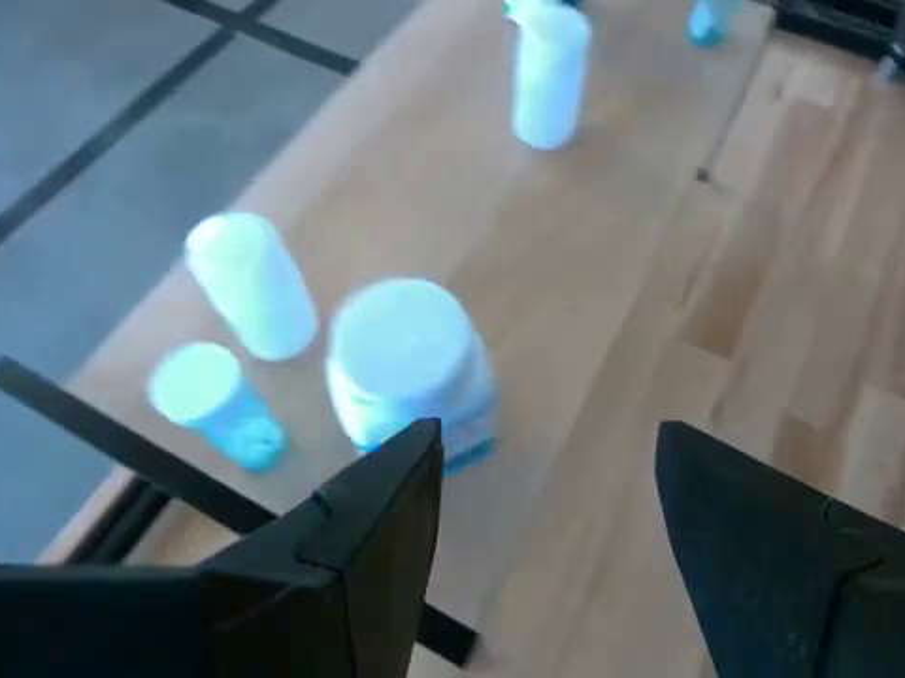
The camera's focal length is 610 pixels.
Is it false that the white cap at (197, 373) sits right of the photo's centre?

yes

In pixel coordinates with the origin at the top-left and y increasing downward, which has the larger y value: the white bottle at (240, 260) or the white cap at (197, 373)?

the white cap

